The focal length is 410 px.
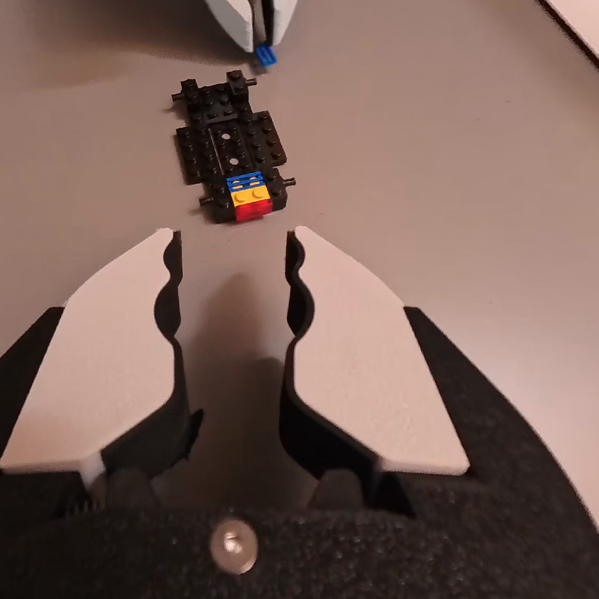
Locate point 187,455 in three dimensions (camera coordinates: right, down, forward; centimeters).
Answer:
(-4.2, 5.5, 14.6)

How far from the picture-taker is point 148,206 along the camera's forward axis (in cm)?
17.7

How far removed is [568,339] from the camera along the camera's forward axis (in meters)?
0.185

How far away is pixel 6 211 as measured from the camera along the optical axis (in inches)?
6.50

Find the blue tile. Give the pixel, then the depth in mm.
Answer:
(266, 55), 208 mm

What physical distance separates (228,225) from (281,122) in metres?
0.067

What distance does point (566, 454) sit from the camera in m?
0.170

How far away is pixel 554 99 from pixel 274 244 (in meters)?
0.174

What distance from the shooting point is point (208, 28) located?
0.220 metres

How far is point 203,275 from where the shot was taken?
6.70 inches

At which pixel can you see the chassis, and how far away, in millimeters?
[229, 142], 194 millimeters

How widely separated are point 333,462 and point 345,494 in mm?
11

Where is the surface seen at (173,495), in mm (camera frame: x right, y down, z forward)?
(-46, 67, 142)

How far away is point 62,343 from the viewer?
0.077 meters

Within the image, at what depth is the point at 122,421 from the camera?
0.066m
